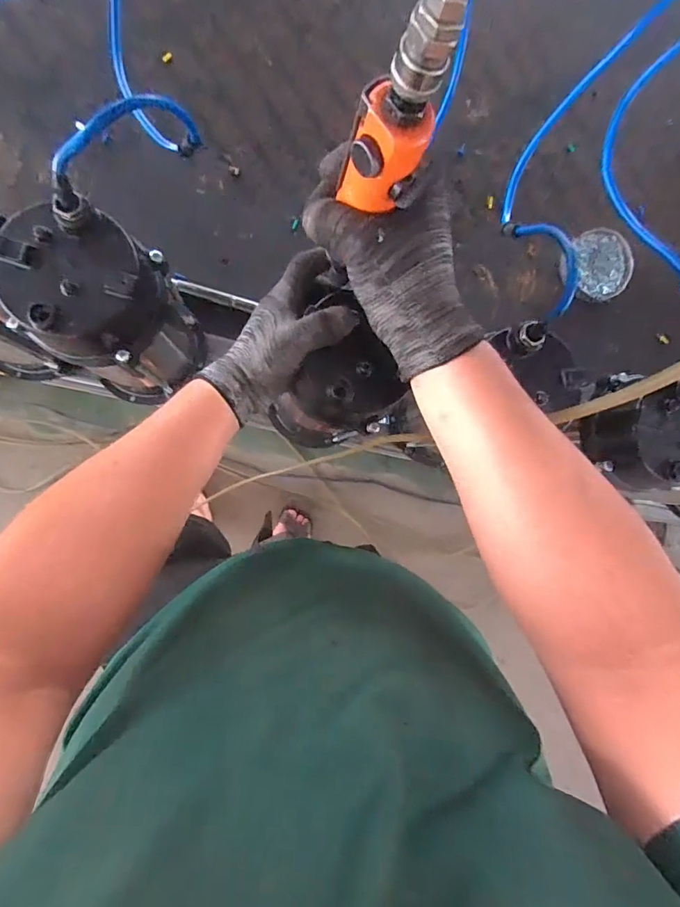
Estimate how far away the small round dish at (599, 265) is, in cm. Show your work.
Edges: (603, 227), (603, 302)
True span ≈ 11.7 cm
Apparent span = 302 - 227 = 75 px
Focal length ≈ 460 px
Distance from the camera = focal length × true span / apparent span = 460 × 11.7 / 75 = 71.8 cm
